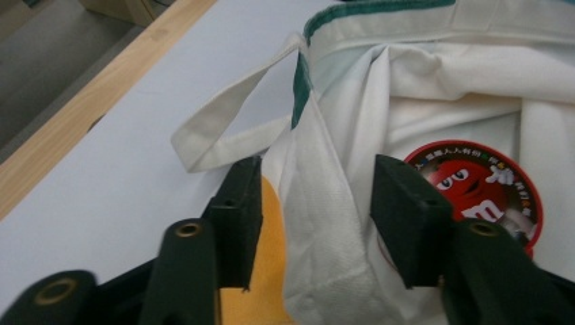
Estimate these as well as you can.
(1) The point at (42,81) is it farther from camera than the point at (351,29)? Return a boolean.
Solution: True
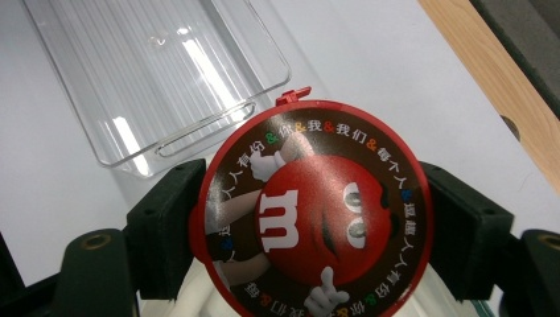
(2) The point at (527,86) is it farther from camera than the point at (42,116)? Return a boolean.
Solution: True
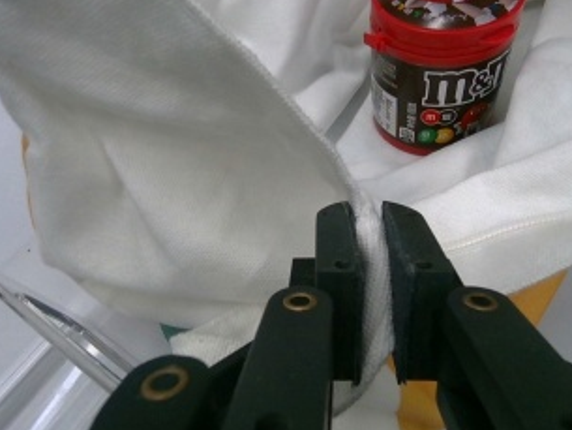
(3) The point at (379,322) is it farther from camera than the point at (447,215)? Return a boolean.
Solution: False
